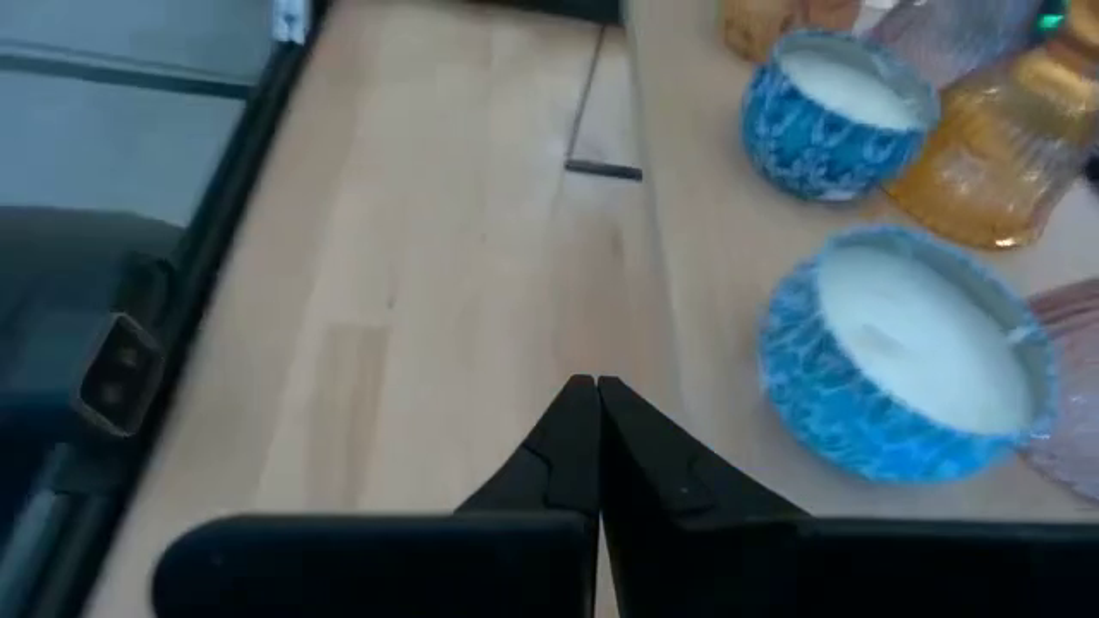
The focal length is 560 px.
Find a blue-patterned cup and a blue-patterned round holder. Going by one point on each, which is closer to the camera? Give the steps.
Blue-patterned cup: pixel (845, 143), depth ≈ 17.2 cm
Blue-patterned round holder: pixel (845, 418), depth ≈ 12.3 cm
Comparison: 12.3 < 17.2
Closer to the camera: blue-patterned round holder
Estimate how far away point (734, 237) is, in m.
0.181
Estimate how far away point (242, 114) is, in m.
0.381
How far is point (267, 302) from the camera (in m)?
0.302
